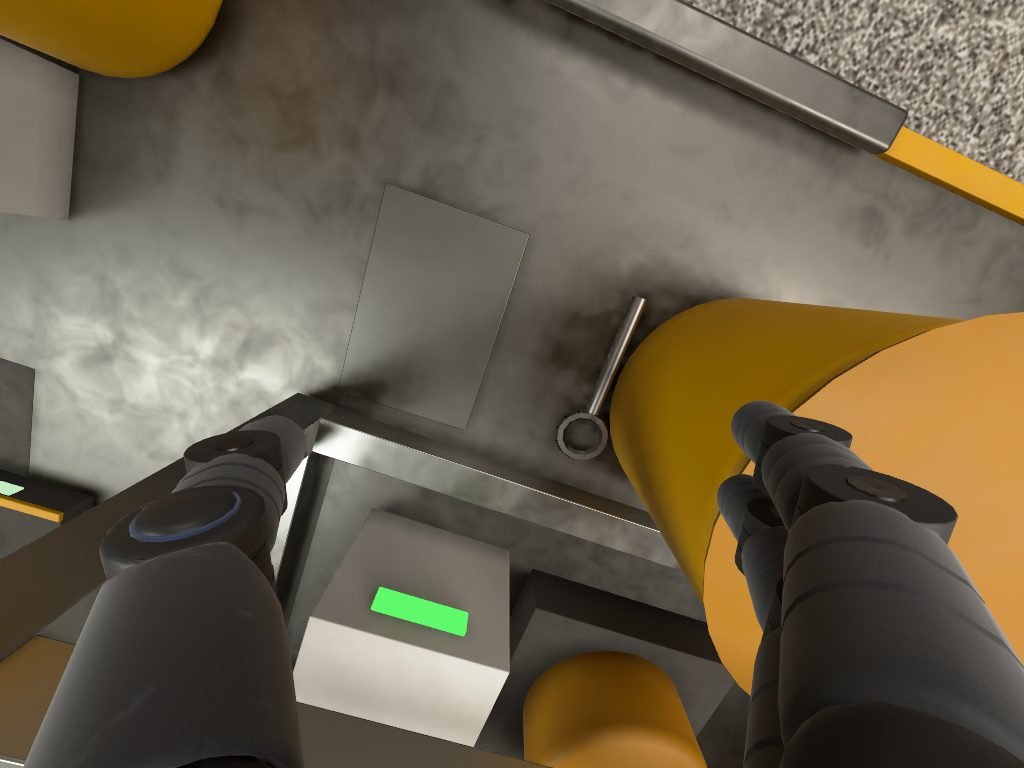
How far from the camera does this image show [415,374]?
58.3cm

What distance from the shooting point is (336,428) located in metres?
0.563

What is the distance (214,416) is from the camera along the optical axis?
0.611 m

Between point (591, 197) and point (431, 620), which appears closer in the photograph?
point (431, 620)

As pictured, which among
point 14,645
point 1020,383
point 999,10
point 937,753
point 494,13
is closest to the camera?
point 937,753

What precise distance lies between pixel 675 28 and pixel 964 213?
47.5cm

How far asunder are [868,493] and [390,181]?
581mm

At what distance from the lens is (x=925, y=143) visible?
0.505 m

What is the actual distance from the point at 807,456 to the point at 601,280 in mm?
494

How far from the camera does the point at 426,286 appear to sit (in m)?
0.550

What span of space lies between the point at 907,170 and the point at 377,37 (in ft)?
2.307

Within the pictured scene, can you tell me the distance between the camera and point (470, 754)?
0.245 m

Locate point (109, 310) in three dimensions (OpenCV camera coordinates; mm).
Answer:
(-576, -105, 567)

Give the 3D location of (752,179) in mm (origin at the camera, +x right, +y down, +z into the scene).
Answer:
(321, -273, 528)

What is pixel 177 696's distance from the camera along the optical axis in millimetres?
48

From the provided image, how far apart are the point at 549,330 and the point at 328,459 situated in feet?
1.326

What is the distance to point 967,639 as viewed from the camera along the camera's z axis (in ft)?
0.150

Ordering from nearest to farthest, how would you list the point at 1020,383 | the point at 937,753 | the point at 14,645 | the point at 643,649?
the point at 937,753, the point at 14,645, the point at 1020,383, the point at 643,649

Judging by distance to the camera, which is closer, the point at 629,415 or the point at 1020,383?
the point at 1020,383

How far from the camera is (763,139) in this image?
0.516 meters

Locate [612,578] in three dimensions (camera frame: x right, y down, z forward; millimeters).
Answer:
(176, 340, 692)

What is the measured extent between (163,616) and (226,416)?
2.219 ft

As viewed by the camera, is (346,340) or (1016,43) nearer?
(346,340)
